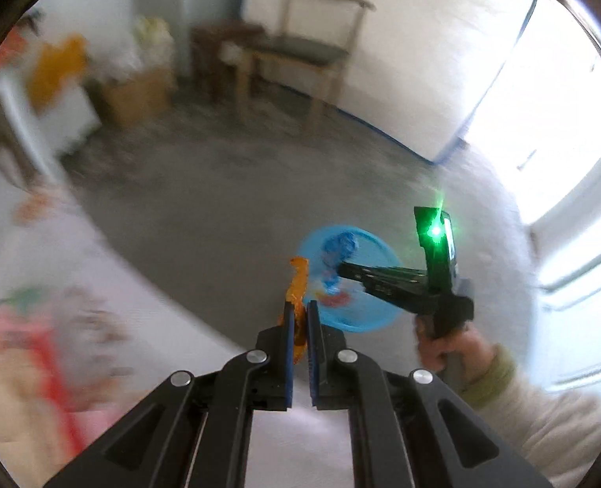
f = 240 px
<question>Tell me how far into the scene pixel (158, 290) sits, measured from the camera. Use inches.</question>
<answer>Around 23.7 inches</answer>
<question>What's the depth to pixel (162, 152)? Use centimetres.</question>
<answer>Around 85.2 centimetres</answer>
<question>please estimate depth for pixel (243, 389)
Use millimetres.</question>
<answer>Around 62 millimetres</answer>
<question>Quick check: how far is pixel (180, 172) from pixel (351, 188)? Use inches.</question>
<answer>Around 26.1 inches</answer>
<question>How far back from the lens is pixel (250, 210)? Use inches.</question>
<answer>Around 30.8 inches</answer>
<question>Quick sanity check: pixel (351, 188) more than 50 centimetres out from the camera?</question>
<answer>Yes</answer>
